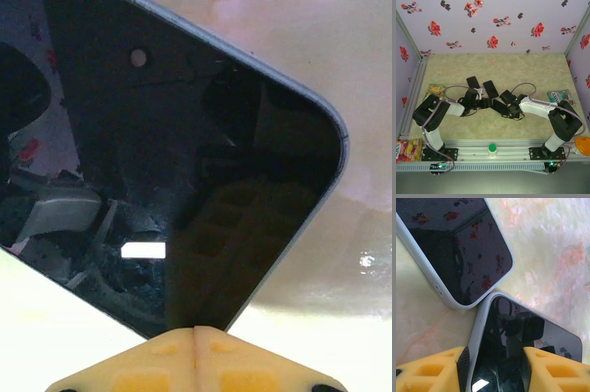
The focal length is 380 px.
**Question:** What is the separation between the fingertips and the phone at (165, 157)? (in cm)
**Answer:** I estimate 4.6 cm.

